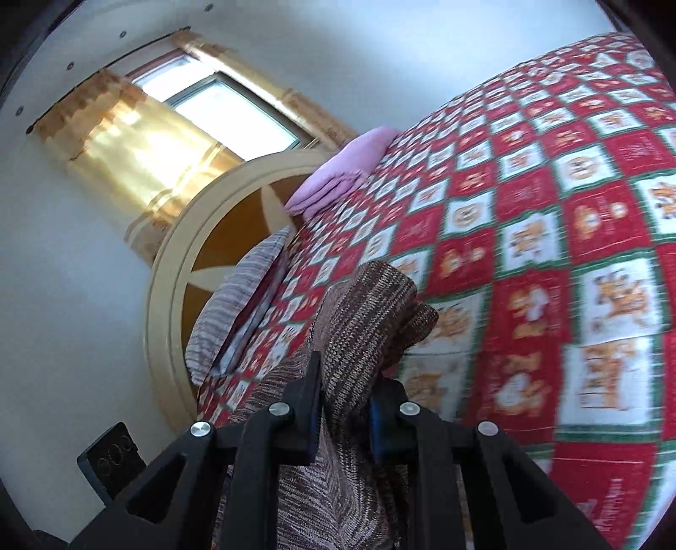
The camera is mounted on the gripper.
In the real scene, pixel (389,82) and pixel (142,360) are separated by 2308 mm, point to point.
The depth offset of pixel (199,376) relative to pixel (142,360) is -244 mm.
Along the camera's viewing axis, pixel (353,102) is 1710 mm out.
